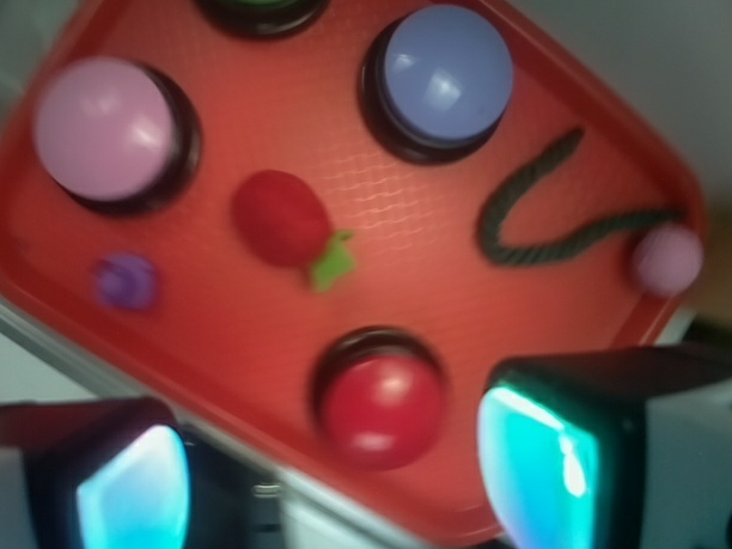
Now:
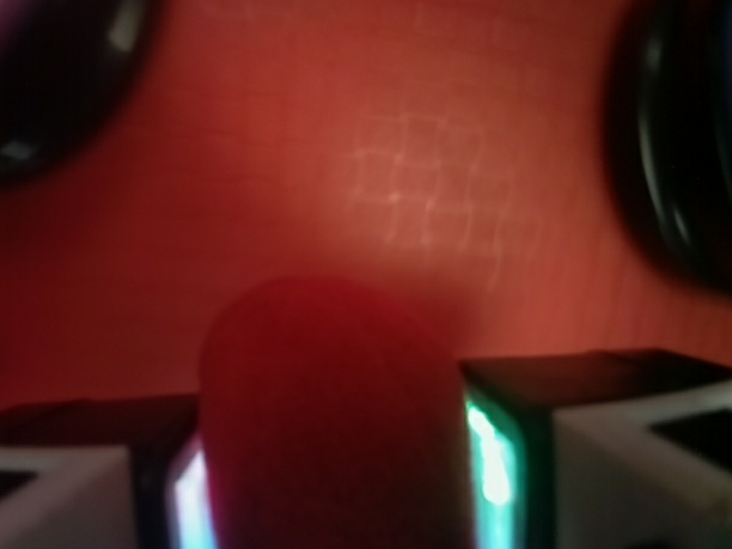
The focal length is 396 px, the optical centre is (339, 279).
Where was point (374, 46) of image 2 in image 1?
[270, 114]
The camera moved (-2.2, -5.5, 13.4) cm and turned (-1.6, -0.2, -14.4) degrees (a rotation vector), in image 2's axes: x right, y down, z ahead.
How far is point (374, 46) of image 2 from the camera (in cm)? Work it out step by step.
In image 1: (270, 114)
Lens distortion: small
With the camera's turn undone = (270, 114) rotated by (1.6, 0.2, 14.4) degrees = (316, 89)
Parallax in x = 316 − 374 = -58 px
Pixels from centre = 316 − 339 = -23 px
Depth = (focal length × move right − pixels from centre × move ahead) / parallax = (396 × (-2.2) − (-23) × 13.4) / (-58) = (-871.2 − (-308.2)) / (-58) = -563 / (-58) = 9.7 cm
